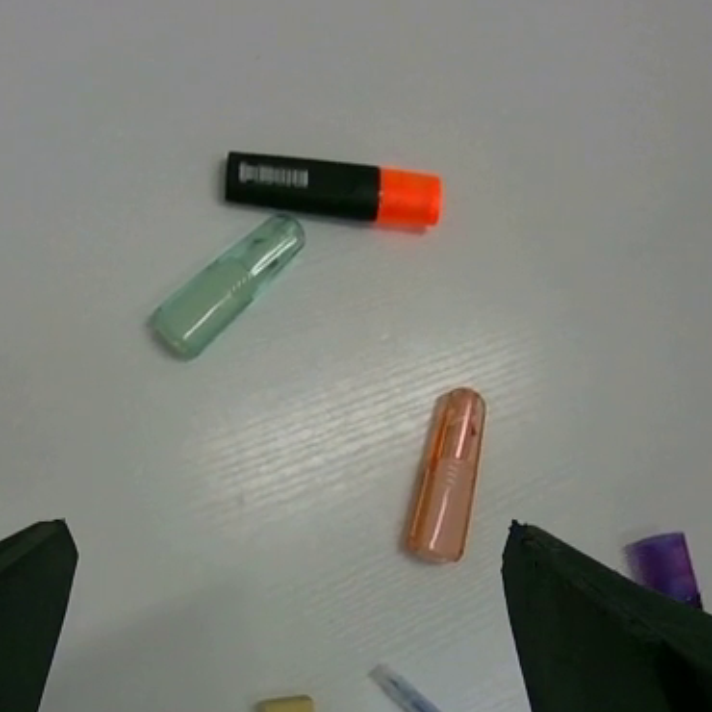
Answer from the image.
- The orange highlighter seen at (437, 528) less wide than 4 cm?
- yes
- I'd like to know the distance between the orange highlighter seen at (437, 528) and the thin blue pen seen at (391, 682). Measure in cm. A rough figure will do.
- 7 cm
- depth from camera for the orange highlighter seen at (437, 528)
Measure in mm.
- 353 mm
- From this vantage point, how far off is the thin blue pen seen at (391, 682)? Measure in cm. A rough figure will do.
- 35 cm
